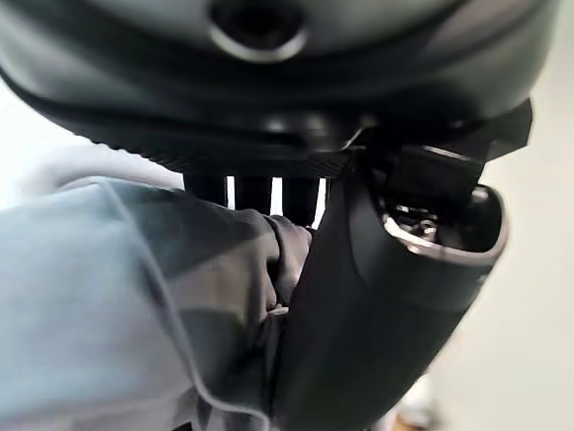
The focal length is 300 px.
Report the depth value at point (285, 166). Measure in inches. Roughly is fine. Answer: approximately 3 in
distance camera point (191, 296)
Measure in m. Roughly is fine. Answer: approximately 0.08 m
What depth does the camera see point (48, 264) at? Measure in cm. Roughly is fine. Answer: approximately 9 cm
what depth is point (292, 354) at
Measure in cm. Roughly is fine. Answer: approximately 9 cm
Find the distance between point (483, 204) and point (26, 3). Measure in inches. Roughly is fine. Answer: approximately 3 in
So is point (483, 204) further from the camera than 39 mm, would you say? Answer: yes
